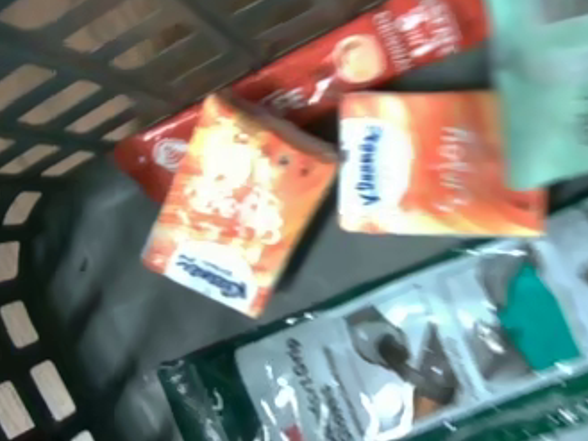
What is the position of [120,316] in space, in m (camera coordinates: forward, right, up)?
(0.276, -0.080, -0.045)

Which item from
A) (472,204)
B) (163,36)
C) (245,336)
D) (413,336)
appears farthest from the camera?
(245,336)

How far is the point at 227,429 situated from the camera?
0.258 m

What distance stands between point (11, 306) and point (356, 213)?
155 mm

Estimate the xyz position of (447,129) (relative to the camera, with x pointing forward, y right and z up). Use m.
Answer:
(0.209, 0.056, 0.033)

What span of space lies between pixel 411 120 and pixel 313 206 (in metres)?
0.048

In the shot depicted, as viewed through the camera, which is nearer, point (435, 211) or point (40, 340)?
point (435, 211)

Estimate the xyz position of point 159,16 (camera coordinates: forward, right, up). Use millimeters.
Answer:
(169, -37, 57)

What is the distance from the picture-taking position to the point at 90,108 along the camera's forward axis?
0.207m

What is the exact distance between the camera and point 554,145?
19.8 cm

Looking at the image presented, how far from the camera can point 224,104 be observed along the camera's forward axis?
8.49 inches

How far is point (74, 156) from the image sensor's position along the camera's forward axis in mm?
239

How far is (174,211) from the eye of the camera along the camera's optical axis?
22.8 cm

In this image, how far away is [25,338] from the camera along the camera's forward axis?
257mm

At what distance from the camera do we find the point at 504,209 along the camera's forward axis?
0.203m

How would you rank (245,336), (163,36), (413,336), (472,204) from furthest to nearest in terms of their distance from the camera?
1. (245,336)
2. (413,336)
3. (472,204)
4. (163,36)

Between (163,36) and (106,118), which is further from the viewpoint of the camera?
(106,118)

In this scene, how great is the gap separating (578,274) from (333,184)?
0.329 feet

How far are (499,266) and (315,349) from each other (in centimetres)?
8.4

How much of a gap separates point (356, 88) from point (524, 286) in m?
0.101

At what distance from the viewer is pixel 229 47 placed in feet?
0.670

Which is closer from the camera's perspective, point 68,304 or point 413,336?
point 413,336

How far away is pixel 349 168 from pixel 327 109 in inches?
1.15
